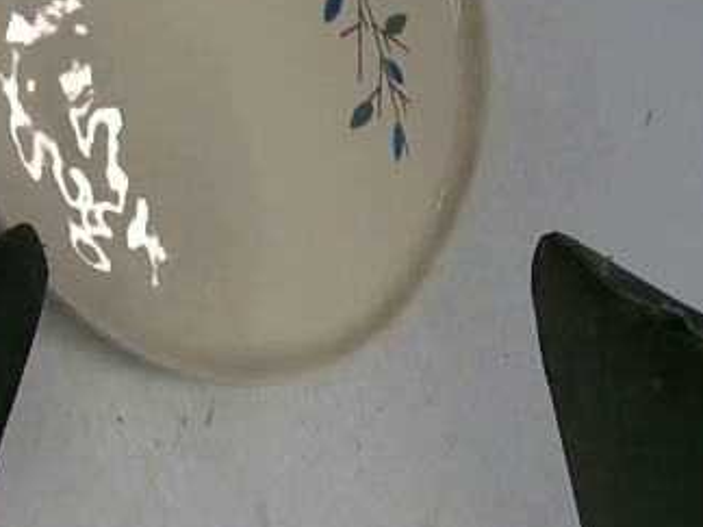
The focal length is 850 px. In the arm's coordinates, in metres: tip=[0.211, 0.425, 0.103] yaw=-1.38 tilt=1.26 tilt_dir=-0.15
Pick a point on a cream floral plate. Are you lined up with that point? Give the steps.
Cream floral plate: pixel (205, 11)
Spot straight below the gripper: (47, 275)
Error right in the picture ≈ 0.041 m
Error up in the picture ≈ 0.081 m
Picture right, in the arm's axes = (cos(yaw), sin(yaw)) = (cos(-1.38), sin(-1.38)) = (0.190, -0.982)
Picture up, in the arm's axes = (-sin(yaw), cos(yaw)) = (0.982, 0.190)
Move = error right × picture right + error up × picture up = 0.041 × (0.190, -0.982) + 0.081 × (0.982, 0.190) = (0.087, -0.025) m
Goal = tip + move = (0.211, 0.425) + (0.087, -0.025) = (0.298, 0.400) m
Distance to move = √(0.087² + (-0.025)²) = 0.091 m
Lined up (within 0.02 m)? 0.091 ≥ 0.02, so no
